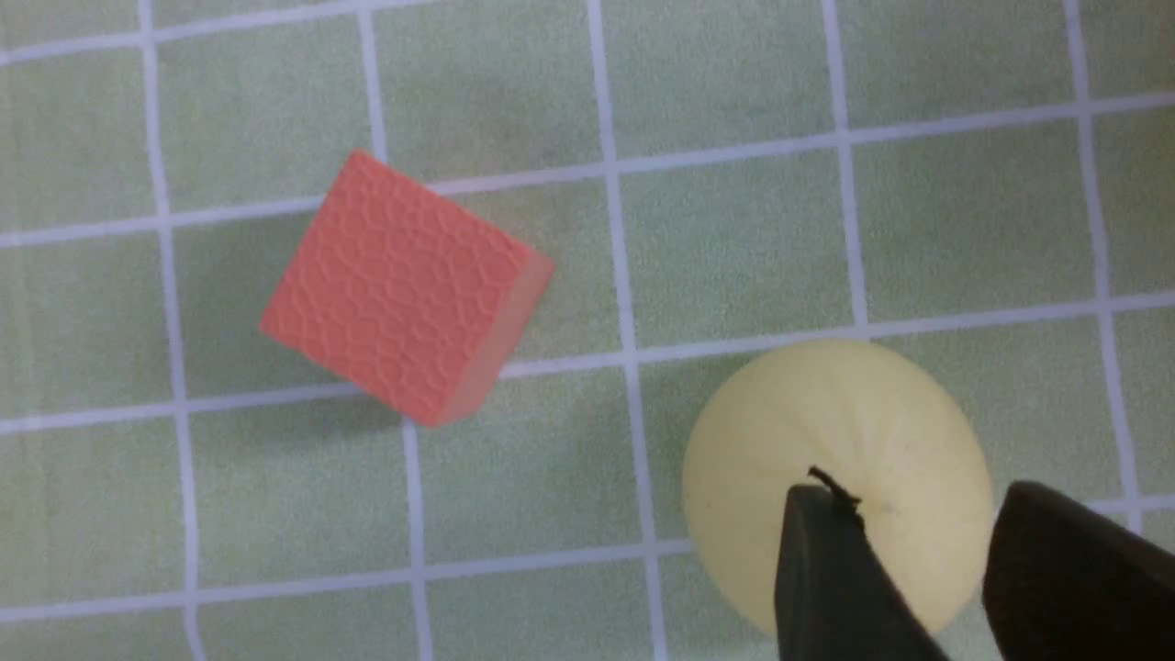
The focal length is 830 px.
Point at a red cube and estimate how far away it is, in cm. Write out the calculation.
Position in the image: (399, 285)
Edges: (356, 384), (458, 205)
Apparent size = √((458 - 356)² + (384 - 205)²) = 206 px
Physical size ≈ 3.5 cm
Distance from the camera = focal length · physical size / apparent size = 830 · 3.5 / 206 = 14.1 cm
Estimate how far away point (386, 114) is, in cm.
17.7
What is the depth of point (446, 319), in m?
0.140
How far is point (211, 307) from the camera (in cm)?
17.8
